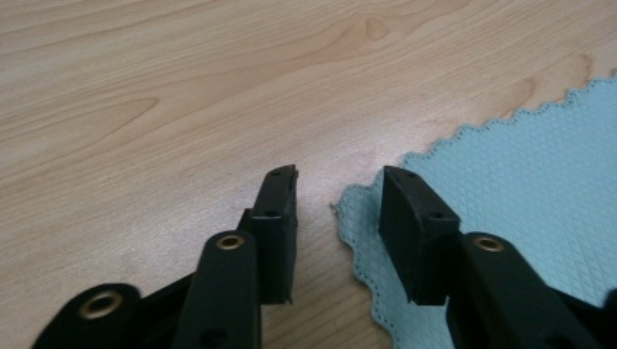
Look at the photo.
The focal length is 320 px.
Distance of the point at <508, 214> from the lens? No need to be exact. Don't use digits.
Answer:
eleven centimetres
Does the gap between the lens and the point at <531, 165> exceed 6.8 centimetres? Yes or no?
Answer:
yes
how far the point at <280, 309> from the point at <269, 118>
No need to be exact. Don't use digits.
Answer:
seven centimetres
How far into the scene is the point at <280, 309>, counting from the camera? No need to be exact. Don't use digits.
Answer:
ten centimetres
